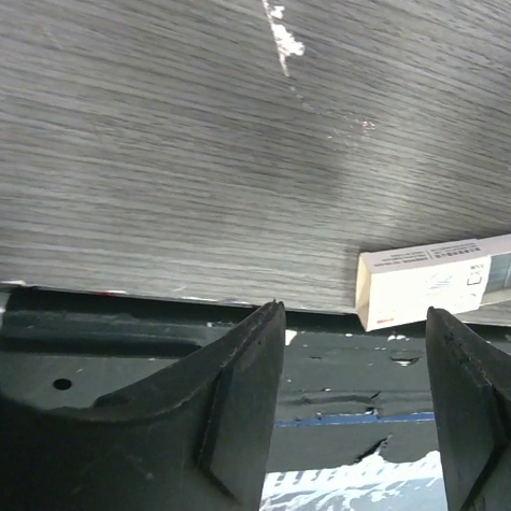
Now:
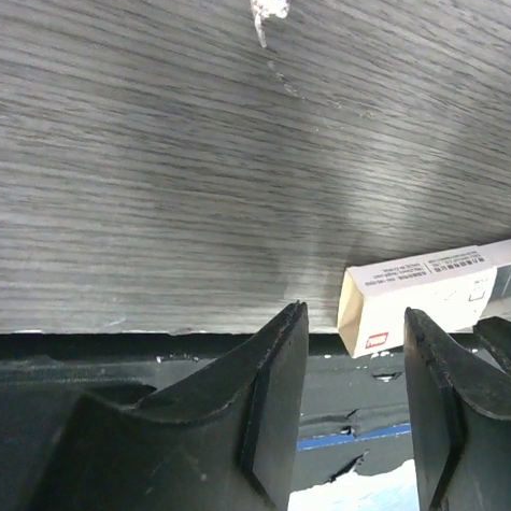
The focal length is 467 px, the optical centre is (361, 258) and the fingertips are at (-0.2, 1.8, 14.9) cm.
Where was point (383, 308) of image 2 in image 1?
[389, 286]
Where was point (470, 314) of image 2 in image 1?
[470, 298]
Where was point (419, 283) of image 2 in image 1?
[420, 266]
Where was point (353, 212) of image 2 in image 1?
[363, 205]
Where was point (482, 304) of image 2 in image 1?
[480, 289]
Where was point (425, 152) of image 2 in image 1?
[420, 155]
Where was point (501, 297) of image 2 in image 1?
[504, 287]
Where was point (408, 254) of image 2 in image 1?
[414, 244]
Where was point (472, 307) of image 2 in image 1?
[471, 290]
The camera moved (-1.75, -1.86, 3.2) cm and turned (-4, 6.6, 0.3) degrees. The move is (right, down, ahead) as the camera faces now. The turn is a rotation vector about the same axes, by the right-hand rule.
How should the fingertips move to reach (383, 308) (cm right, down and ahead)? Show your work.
In image 1: (389, 286)
Lens distortion: small
Corrected for the turn = (389, 286) rotated by (4, -6.6, -0.3) degrees = (335, 253)
Disparity in y = 253 − 308 = -55 px
Pixels from centre = 253 − 258 = -5 px
Depth = (focal length × move down − pixels from centre × move ahead) ÷ disparity = (467 × (-1.86) − (-5) × 3.2) ÷ (-55) = (-868.62 − (-16)) ÷ (-55) = -852.62 ÷ (-55) = 15.5 cm
Right of the camera = (x − centre x) × depth ÷ focal length = (383 − 361) × 15.5 ÷ 467 = 0.7 cm
Down from the camera = (y − centre y) × depth ÷ focal length = (308 − 258) × 15.5 ÷ 467 = 1.7 cm
Offset = (right, down, depth) − fingertips = (0.7, 1.7, 15.5) − (-0.2, 1.8, 14.9) = (0.9, -0.1, 0.6) cm
Between the fingers? yes
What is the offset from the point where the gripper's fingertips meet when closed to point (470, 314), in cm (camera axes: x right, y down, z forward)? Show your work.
In image 1: (470, 298)
Lens distortion: small
Corrected for the turn = (470, 298) rotated by (4, -6.6, -0.3) degrees = (414, 264)
Disparity in x = 414 − 470 = -56 px
Pixels from centre = 414 − 361 = 53 px
Depth = (focal length × move right − pixels from centre × move ahead) ÷ disparity = (467 × (-1.75) − 53 × 3.2) ÷ (-56) = (-817.25 − 169.6) ÷ (-56) = -986.85 ÷ (-56) = 17.6 cm
Right of the camera = (x − centre x) × depth ÷ focal length = (470 − 361) × 17.6 ÷ 467 = 4.1 cm
Down from the camera = (y − centre y) × depth ÷ focal length = (314 − 258) × 17.6 ÷ 467 = 2.1 cm
Offset = (right, down, depth) − fingertips = (4.1, 2.1, 17.6) − (-0.2, 1.8, 14.9) = (4.3, 0.3, 2.7) cm
Between the fingers? no
